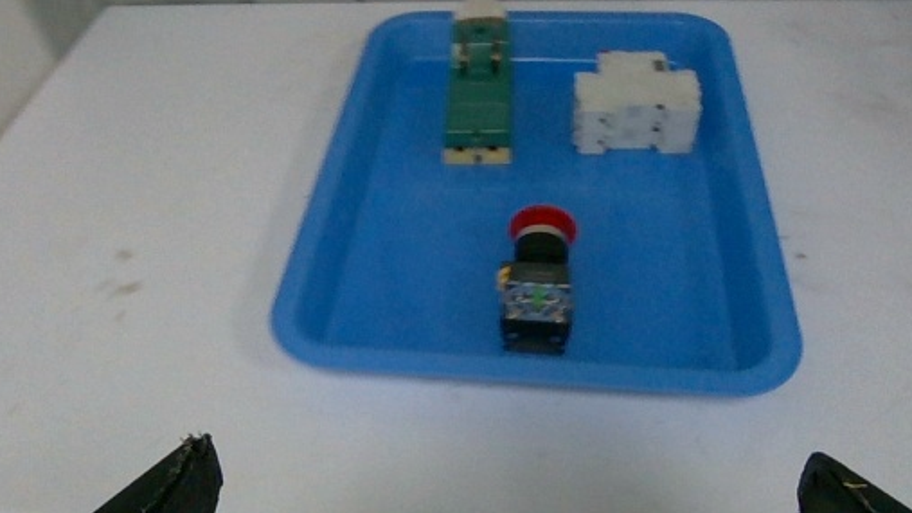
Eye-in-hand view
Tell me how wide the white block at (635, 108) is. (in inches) 3.1 in
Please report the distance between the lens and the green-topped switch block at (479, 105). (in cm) 49.0 cm
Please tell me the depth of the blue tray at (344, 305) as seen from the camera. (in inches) 16.5 in
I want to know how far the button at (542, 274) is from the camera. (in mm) 378 mm
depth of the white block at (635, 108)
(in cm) 46.5 cm
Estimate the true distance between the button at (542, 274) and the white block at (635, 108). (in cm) 15.8 cm
